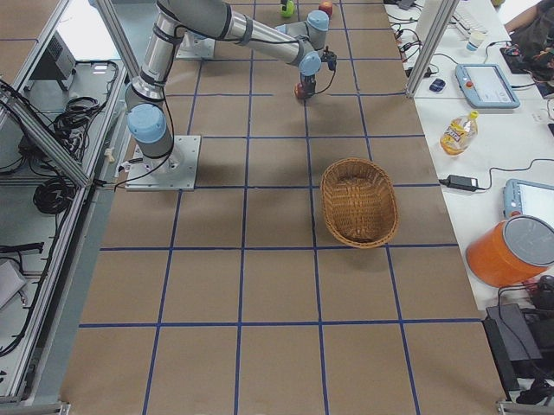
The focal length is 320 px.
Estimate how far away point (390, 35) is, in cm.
163.3
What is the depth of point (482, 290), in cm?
106.2
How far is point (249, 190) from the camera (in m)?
1.17
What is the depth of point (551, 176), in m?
1.28
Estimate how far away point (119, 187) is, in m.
1.19
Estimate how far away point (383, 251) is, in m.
1.05
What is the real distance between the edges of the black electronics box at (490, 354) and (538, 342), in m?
0.13
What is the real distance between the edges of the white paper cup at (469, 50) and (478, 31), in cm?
9.9
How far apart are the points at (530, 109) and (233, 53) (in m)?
1.41
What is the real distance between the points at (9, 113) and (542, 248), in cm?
204.9
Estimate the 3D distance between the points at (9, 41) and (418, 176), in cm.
201.5
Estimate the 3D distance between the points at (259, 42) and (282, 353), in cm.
89.1
